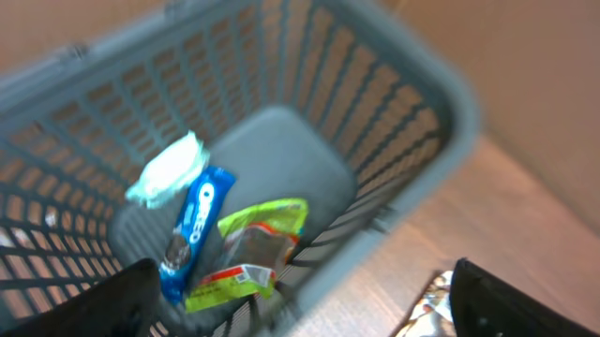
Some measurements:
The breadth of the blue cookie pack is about 4 centimetres.
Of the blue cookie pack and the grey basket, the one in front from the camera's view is the grey basket.
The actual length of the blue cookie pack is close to 19 centimetres.
